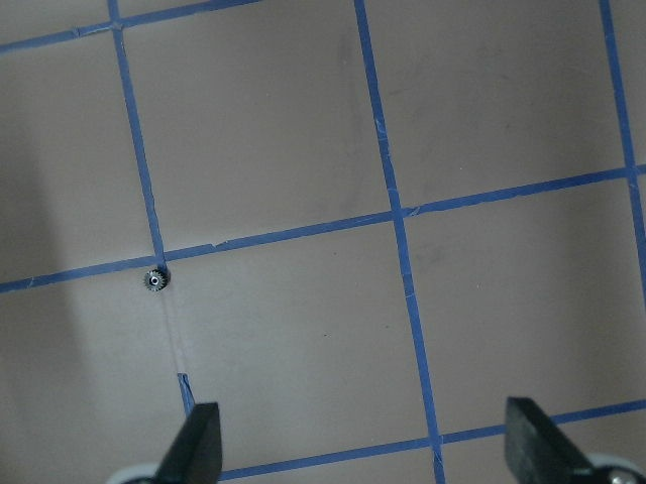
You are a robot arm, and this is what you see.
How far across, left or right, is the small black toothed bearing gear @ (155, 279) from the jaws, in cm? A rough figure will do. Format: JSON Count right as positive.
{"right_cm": -19}
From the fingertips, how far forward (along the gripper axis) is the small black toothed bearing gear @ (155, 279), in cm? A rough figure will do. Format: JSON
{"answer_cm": 32}
